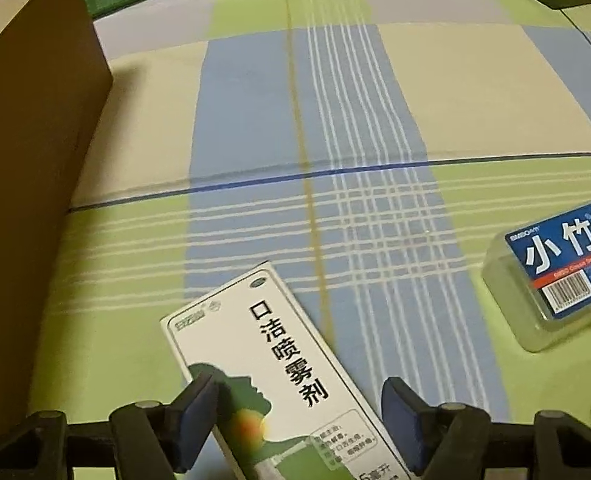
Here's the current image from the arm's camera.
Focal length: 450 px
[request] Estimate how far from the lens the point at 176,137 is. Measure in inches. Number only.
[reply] 11.5
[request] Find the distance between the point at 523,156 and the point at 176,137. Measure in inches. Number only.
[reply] 9.0
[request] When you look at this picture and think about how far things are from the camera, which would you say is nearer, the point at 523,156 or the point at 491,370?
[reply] point at 491,370
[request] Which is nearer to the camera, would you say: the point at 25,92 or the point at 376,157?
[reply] point at 25,92
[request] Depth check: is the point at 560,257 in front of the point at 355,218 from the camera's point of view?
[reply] yes
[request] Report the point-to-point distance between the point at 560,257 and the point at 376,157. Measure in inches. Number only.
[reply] 4.9
